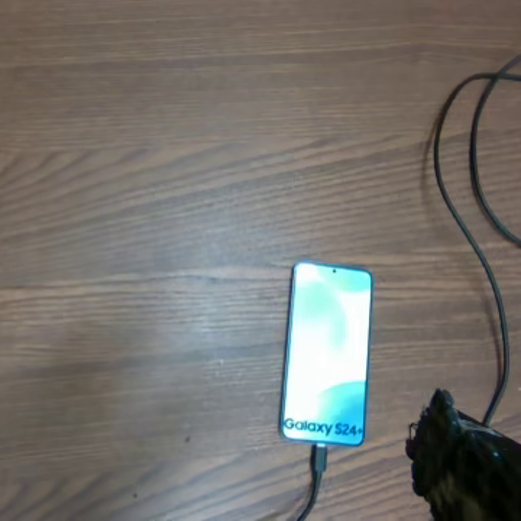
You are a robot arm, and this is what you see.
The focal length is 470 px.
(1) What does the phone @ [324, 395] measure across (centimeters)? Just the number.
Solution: 7.4
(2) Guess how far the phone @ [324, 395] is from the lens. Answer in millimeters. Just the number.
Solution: 415
